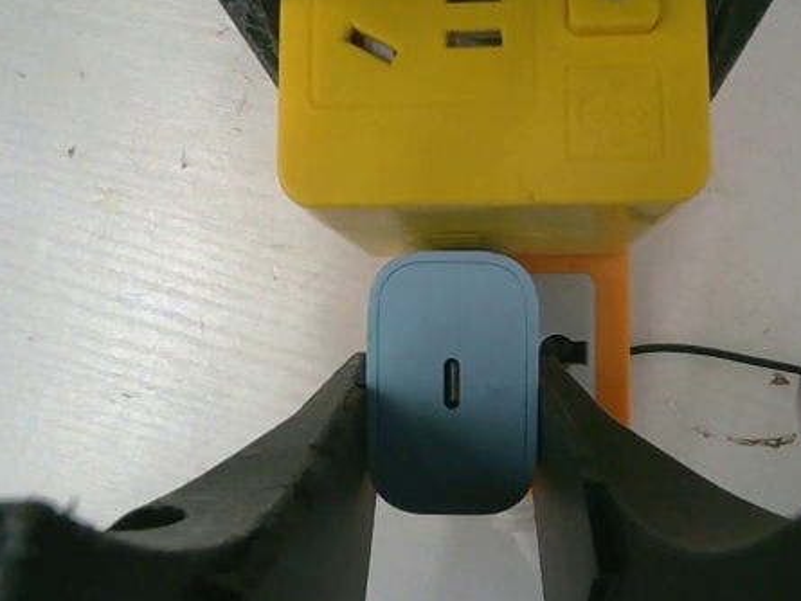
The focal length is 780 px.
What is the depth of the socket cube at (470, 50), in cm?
10.6
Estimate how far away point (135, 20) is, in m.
0.20
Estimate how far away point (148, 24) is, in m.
0.20
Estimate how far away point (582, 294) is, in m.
0.17
